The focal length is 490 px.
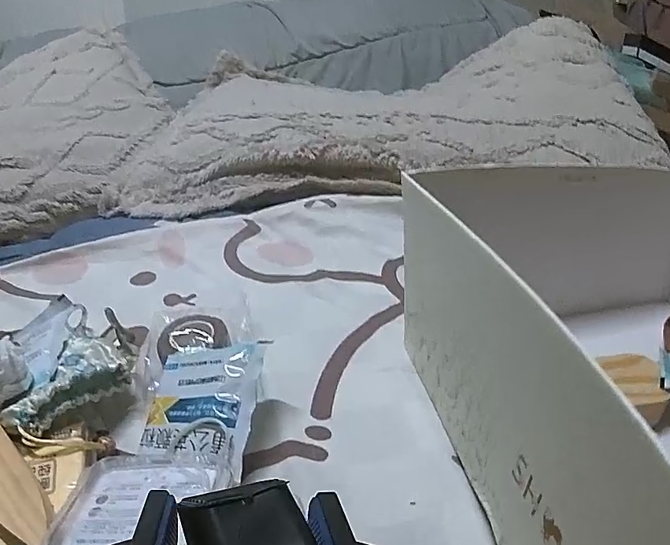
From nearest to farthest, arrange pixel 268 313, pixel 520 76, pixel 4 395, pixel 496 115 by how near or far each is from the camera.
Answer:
pixel 4 395, pixel 268 313, pixel 496 115, pixel 520 76

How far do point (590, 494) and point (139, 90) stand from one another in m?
0.794

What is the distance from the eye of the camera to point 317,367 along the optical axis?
0.970 feet

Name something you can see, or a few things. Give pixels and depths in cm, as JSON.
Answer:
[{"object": "fluffy beige blanket", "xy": [161, 156], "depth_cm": 55.2}, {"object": "white shoe box", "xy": [516, 408], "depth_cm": 16.5}]

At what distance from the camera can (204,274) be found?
1.324 feet

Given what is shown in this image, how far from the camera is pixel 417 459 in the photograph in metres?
0.231

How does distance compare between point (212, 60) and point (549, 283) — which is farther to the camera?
point (212, 60)

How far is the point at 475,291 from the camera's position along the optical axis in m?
0.192

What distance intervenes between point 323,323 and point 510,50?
0.532 meters

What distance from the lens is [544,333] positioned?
0.142m

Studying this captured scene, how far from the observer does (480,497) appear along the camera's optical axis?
0.657 feet

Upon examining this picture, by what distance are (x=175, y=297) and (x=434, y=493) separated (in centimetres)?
25.6

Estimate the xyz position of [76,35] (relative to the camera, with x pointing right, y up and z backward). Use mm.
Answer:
(-413, 444, -696)

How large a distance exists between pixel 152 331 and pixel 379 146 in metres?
0.285

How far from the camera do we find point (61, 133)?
1.985ft

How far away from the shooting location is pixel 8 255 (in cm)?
48.3

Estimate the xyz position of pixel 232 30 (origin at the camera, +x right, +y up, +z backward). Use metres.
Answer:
(-0.162, 0.455, -0.808)

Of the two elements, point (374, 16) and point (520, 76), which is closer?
point (520, 76)
